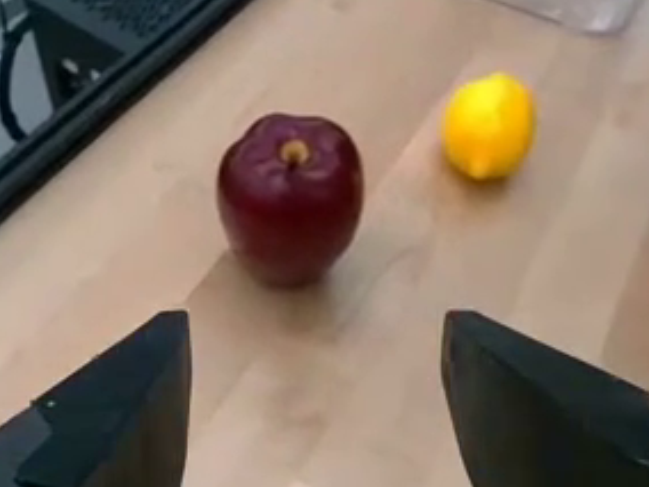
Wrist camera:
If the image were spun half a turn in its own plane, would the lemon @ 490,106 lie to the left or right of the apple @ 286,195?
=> left
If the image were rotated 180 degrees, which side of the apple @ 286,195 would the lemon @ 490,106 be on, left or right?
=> left
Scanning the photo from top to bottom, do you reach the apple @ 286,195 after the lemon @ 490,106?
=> yes
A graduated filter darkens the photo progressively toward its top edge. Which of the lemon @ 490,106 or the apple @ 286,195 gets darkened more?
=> the lemon
